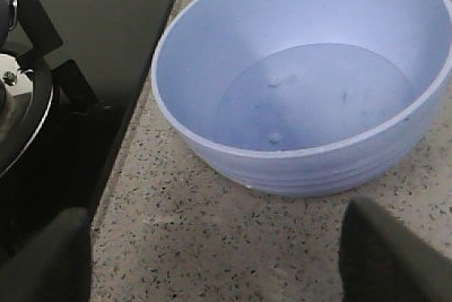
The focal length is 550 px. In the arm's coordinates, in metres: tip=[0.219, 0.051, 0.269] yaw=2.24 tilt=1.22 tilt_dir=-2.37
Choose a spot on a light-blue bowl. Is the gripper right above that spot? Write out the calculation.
Light-blue bowl: at (302, 74)
Spot straight below the gripper: below the picture
Error right in the picture ~ 0.020 m
Error up in the picture ~ 0.192 m
Picture right, in the arm's axes = (cos(yaw), sin(yaw)) = (cos(2.24), sin(2.24)) = (-0.620, 0.784)
Picture up, in the arm's axes = (-sin(yaw), cos(yaw)) = (-0.784, -0.620)
Move = error right * picture right + error up * picture up = 0.020 * (-0.620, 0.784) + 0.192 * (-0.784, -0.620) = (-0.163, -0.103) m
New position = tip + move = (0.219, 0.051) + (-0.163, -0.103) = (0.056, -0.052) m
Length of the move = sqrt((-0.163)**2 + (-0.103)**2) = 0.193 m
Lined up (within 0.02 m)? 0.193 >= 0.02, so no
